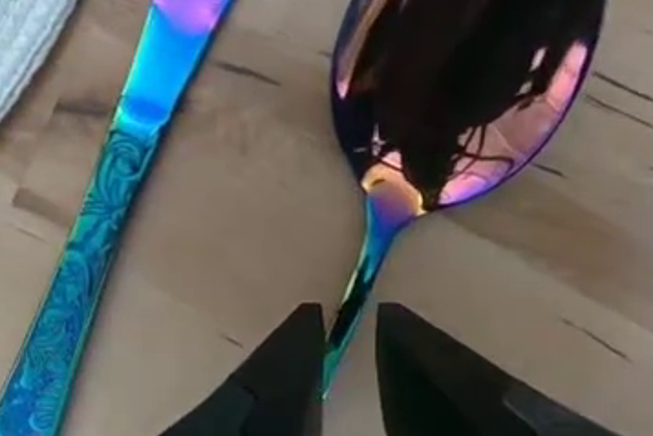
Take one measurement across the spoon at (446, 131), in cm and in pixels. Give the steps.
Real span ~ 3.8 cm
Edges: (333, 67), (516, 171)
Apparent span = sqrt((516 - 333)**2 + (171 - 67)**2) = 210 px
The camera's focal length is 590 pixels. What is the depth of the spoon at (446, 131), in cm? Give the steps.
Distance from the camera = focal length * real span / apparent span = 590 * 3.8 / 210 = 10.7 cm
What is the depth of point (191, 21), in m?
0.12
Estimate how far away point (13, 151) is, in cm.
12.4
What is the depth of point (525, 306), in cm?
11.7
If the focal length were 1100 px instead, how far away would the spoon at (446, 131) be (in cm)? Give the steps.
Distance from the camera = focal length * real span / apparent span = 1100 * 3.8 / 210 = 19.9 cm
